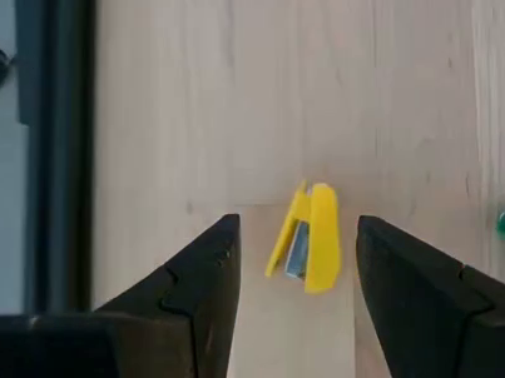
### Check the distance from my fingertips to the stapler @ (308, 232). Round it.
around 3 centimetres

